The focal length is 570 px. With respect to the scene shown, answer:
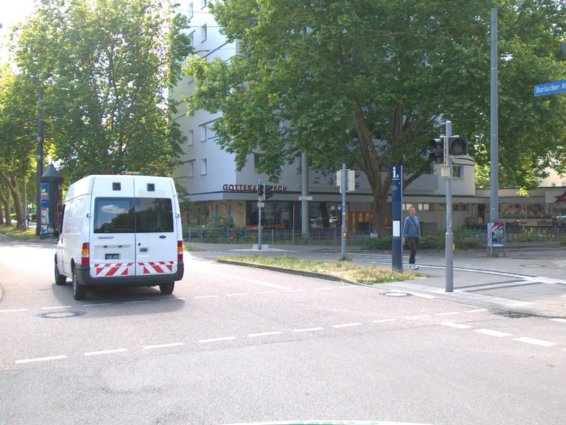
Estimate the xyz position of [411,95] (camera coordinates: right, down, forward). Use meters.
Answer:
(6.31, -5.50, 27.87)

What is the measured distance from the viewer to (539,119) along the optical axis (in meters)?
24.6

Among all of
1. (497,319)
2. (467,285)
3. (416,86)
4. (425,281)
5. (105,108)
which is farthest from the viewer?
(105,108)

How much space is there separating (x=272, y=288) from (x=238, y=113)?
665 inches

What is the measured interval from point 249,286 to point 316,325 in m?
4.99

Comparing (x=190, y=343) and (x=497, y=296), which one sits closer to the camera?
(x=190, y=343)

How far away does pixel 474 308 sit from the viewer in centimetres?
1017

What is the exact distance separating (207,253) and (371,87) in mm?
10978

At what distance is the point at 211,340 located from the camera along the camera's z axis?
7.58m

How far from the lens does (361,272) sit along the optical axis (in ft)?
50.1

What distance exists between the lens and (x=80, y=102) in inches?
1634

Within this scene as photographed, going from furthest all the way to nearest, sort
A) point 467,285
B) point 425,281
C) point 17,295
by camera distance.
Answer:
point 425,281 > point 467,285 > point 17,295

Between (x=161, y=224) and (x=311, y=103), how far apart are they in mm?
15428

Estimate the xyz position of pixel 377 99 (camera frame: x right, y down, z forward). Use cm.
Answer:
(460, -521, 2748)

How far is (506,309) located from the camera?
10105 mm

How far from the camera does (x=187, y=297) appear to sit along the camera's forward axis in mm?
11126

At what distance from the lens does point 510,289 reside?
488 inches

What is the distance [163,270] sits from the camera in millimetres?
10641

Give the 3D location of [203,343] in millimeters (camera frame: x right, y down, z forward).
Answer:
(-1043, 1632, 7536)

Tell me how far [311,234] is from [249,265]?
21.5m

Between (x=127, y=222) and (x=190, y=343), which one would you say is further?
(x=127, y=222)

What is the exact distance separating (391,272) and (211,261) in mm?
8507

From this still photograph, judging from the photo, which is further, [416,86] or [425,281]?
[416,86]
